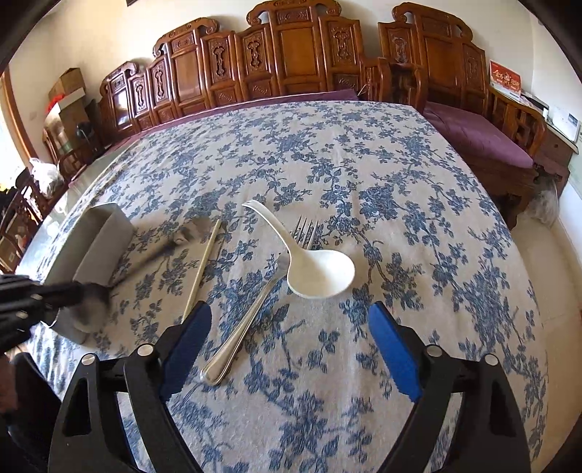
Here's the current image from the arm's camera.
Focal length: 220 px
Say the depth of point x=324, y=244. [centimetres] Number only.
22.3
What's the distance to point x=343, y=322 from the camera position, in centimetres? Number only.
17.0
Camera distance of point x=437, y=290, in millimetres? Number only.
170
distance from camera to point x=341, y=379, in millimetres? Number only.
141
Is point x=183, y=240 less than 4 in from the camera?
no
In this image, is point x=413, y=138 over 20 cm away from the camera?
yes
